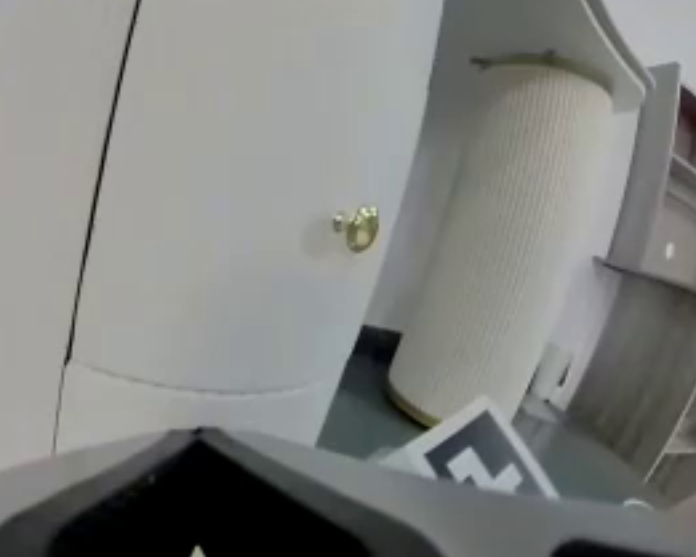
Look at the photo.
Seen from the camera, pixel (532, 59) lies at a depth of 69.8 cm.
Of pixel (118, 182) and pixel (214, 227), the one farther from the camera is pixel (214, 227).
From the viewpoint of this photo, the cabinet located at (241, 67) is 17.1 cm away.
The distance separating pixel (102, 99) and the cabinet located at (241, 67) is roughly 7.0 cm.
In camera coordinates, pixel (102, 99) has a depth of 15.2 cm.
